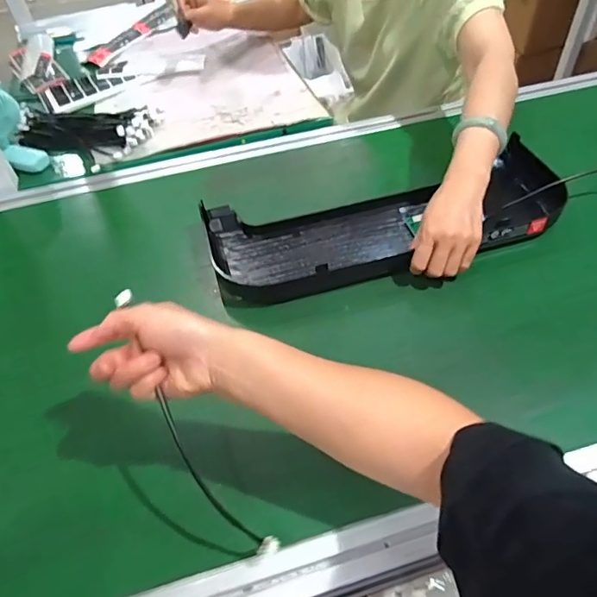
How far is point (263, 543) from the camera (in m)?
0.386
